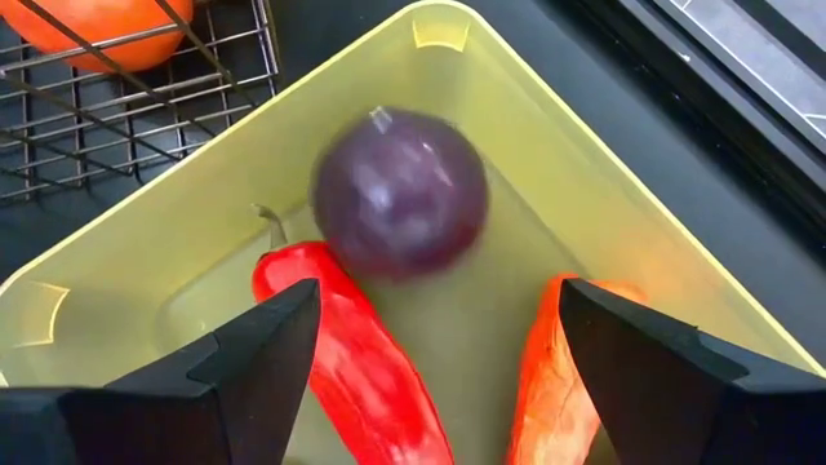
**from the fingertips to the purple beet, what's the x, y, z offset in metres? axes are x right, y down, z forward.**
(-0.014, -0.032, 0.032)

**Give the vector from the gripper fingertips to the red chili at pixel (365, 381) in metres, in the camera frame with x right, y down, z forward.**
(-0.027, 0.035, 0.040)

